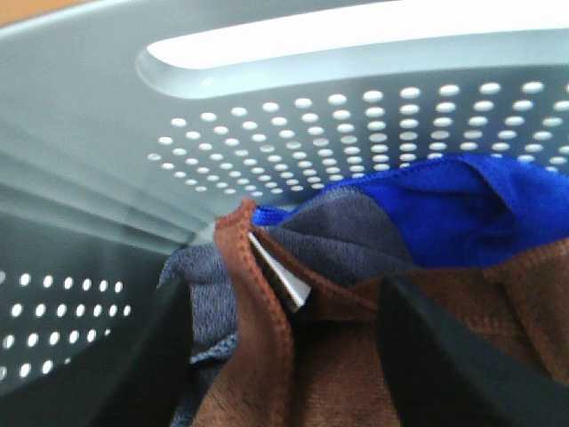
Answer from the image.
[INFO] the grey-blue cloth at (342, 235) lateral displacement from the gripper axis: Right by 26 mm
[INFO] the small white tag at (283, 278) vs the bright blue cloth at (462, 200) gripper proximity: The small white tag
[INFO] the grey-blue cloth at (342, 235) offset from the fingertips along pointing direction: 66 mm
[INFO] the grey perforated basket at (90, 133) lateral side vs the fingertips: Left
